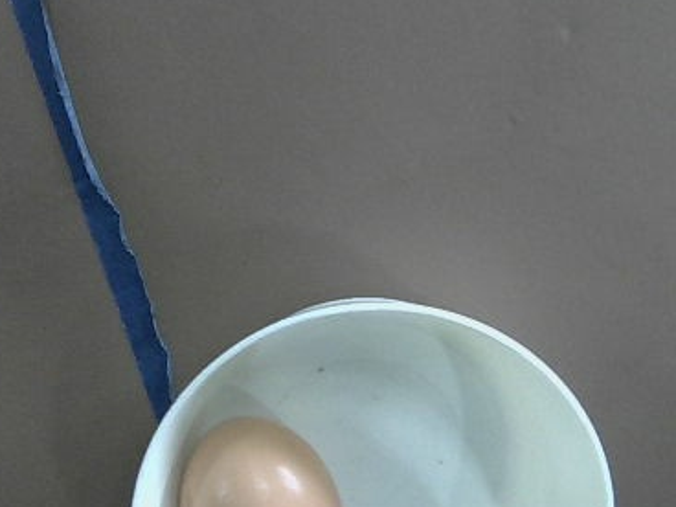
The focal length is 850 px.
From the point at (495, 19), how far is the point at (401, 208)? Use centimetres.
6 cm
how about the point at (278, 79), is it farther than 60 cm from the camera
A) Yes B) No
B)
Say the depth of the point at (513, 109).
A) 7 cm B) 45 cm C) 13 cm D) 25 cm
D)
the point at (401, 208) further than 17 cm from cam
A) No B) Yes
B)
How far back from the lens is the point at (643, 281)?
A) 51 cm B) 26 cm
B)
